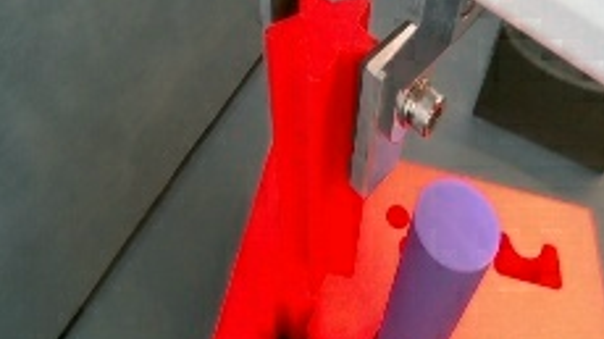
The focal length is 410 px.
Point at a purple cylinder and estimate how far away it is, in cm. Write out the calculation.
Position in the image: (431, 287)
Edges: (396, 278), (469, 300)
Size in the image = sqrt((469 - 396)^2 + (300 - 278)^2) = 76 px
Actual size ≈ 3.0 cm
Distance from the camera = focal length * actual size / size in the image = 410 * 3.0 / 76 = 16.2 cm
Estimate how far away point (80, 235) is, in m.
0.298
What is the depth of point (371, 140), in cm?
11.8
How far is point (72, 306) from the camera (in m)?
0.291
